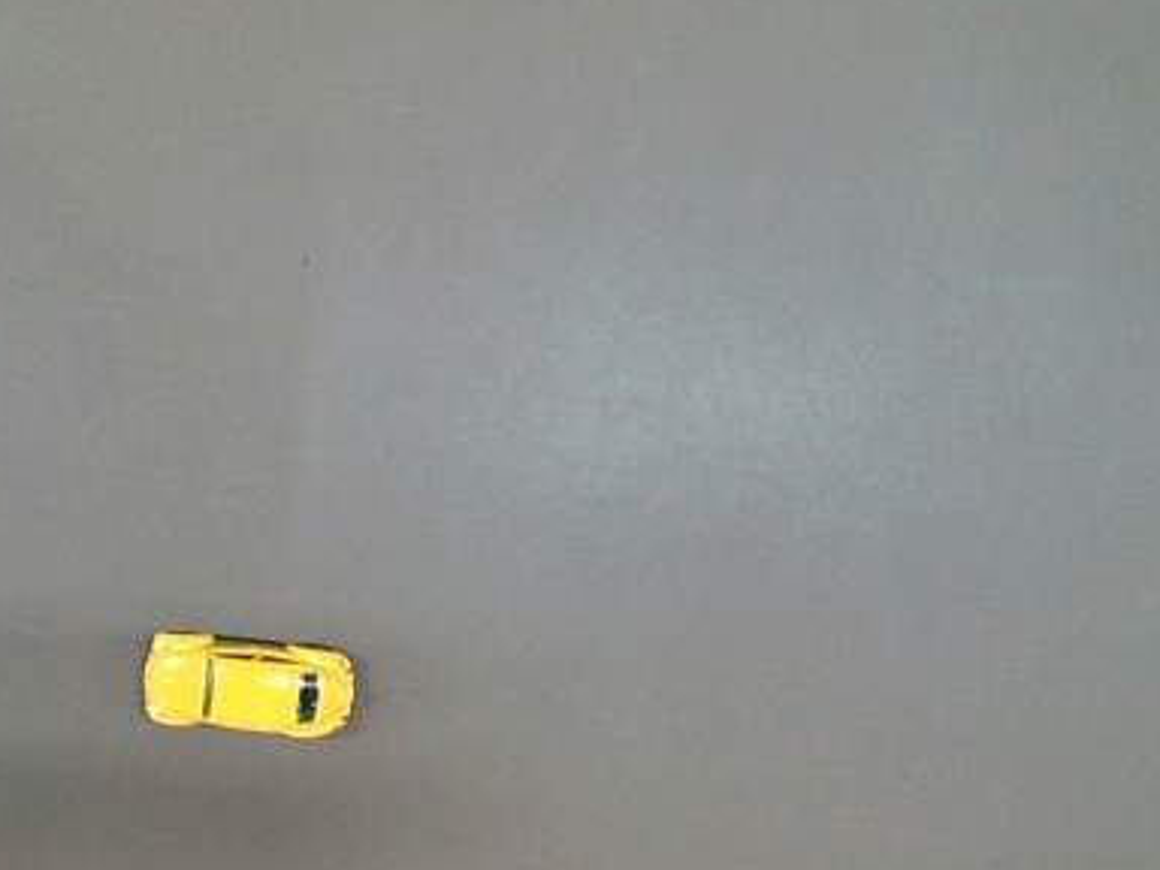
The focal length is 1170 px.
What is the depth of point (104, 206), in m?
0.599
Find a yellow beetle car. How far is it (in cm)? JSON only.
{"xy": [294, 690], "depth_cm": 56.8}
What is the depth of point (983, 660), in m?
0.604
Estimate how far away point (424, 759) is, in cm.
61.4
